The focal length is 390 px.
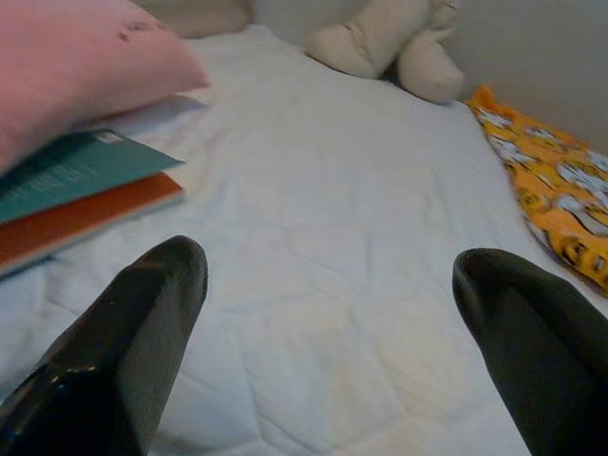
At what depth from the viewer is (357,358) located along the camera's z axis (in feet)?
1.044

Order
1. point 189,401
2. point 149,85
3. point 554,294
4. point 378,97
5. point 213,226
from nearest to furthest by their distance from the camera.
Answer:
point 554,294, point 189,401, point 213,226, point 149,85, point 378,97

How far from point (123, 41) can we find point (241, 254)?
0.269m

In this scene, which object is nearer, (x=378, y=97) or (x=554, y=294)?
(x=554, y=294)

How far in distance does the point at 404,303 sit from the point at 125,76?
375mm

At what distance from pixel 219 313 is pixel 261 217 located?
5.48 inches

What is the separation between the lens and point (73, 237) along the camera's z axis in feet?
1.037

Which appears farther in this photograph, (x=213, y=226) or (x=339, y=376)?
(x=213, y=226)

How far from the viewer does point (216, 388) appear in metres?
0.282

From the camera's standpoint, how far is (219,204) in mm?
419

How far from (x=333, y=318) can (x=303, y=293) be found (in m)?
0.036

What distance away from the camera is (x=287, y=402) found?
28.6 centimetres

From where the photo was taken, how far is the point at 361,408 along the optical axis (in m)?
0.295

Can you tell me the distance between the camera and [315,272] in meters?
0.377

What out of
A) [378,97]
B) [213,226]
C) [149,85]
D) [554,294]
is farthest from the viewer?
[378,97]

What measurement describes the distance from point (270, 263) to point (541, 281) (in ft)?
0.999

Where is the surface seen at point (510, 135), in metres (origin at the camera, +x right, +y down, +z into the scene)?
(0.547, -0.239, 1.014)

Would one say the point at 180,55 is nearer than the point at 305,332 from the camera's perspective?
No

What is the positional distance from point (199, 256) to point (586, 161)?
1.217 meters

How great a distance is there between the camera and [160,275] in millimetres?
76

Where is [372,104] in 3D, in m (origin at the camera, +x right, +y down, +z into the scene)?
(0.162, -0.282, 0.900)

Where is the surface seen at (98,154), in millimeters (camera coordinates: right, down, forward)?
(-203, -70, 379)

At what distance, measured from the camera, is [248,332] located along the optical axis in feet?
1.009
